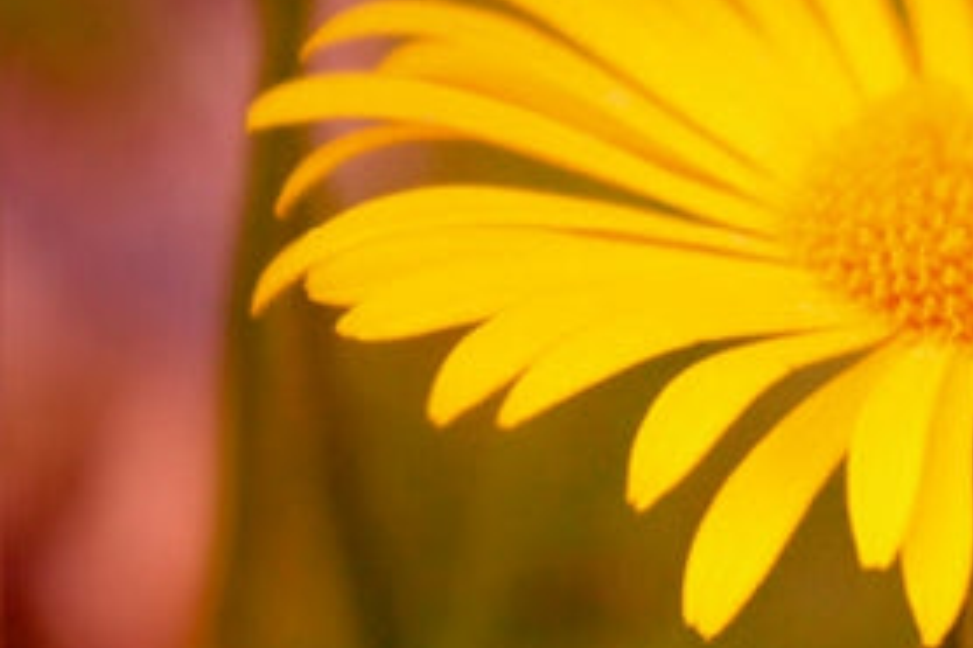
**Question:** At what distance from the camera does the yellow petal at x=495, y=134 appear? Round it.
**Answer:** 0.19 m.

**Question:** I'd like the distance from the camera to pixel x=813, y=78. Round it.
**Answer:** 0.21 m.

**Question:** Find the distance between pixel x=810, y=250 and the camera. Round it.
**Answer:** 0.20 m.

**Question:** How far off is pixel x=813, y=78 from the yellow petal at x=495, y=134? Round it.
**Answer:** 0.02 m.

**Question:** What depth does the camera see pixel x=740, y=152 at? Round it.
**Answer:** 0.21 m.

